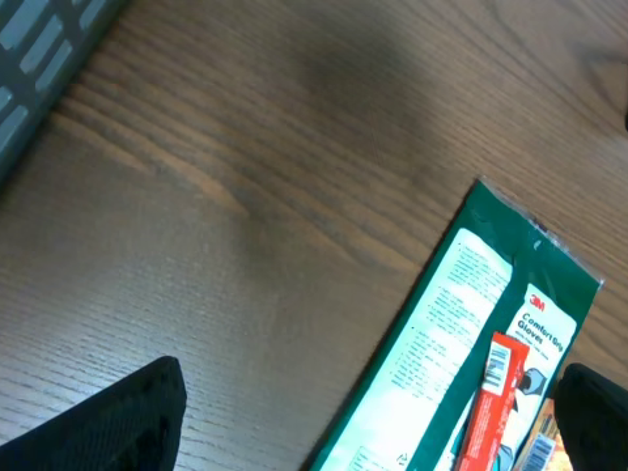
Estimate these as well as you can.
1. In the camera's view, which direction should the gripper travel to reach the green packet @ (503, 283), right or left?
Right
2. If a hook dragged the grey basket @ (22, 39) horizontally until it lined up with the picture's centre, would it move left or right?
Right
